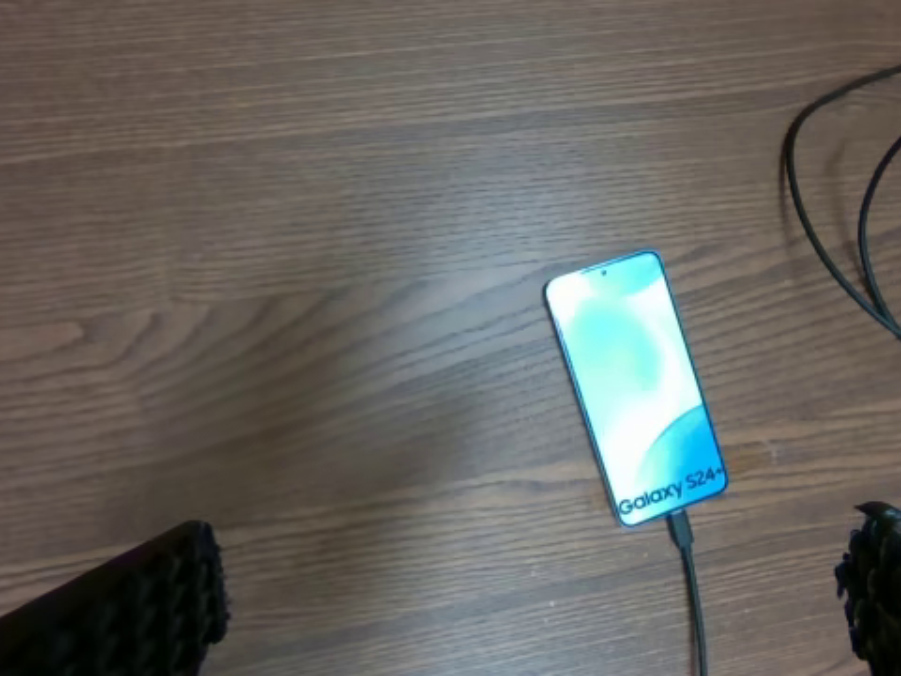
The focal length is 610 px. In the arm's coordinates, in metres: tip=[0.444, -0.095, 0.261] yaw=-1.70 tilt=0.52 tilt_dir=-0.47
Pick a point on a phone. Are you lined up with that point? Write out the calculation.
Phone: at (612, 308)
Where the gripper would land: (427, 410)
Gap right in the image ≈ 0.110 m
Gap up in the image ≈ 0.062 m
Image right, in the arm's axes = (cos(yaw), sin(yaw)) = (cos(-1.70), sin(-1.70)) = (-0.129, -0.992)
Image up, in the arm's axes = (-sin(yaw), cos(yaw)) = (0.992, -0.129)
Move = gap right × image right + gap up × image up = 0.110 × (-0.129, -0.992) + 0.062 × (0.992, -0.129) = (0.047, -0.117) m
Goal = tip + move = (0.444, -0.095) + (0.047, -0.117) = (0.491, -0.212) m
Length of the move = √(0.047² + (-0.117)²) = 0.126 m
Lined up (within 0.02 m)? 0.126 ≥ 0.02, so no
